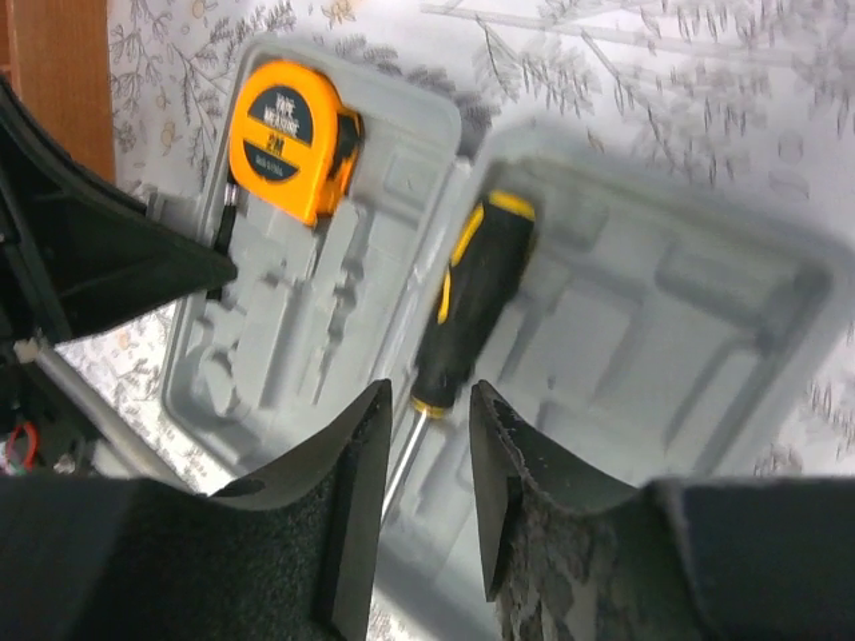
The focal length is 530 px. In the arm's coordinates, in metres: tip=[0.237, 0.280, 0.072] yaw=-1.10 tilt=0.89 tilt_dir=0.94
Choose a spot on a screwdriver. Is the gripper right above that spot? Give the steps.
Screwdriver: at (470, 305)
Where the gripper would land: (499, 364)
Gap right in the picture ~ -0.008 m
Gap up in the picture ~ 0.022 m
Picture right, in the arm's axes = (cos(yaw), sin(yaw)) = (cos(-1.10), sin(-1.10)) = (0.454, -0.891)
Picture up, in the arm's axes = (-sin(yaw), cos(yaw)) = (0.891, 0.454)
Move = gap right * picture right + gap up * picture up = -0.008 * (0.454, -0.891) + 0.022 * (0.891, 0.454) = (0.016, 0.017) m
Goal = tip + move = (0.237, 0.280) + (0.016, 0.017) = (0.253, 0.297) m
Distance to move = sqrt(0.016**2 + 0.017**2) = 0.023 m
Lined up (within 0.02 m)? 0.023 >= 0.02, so no
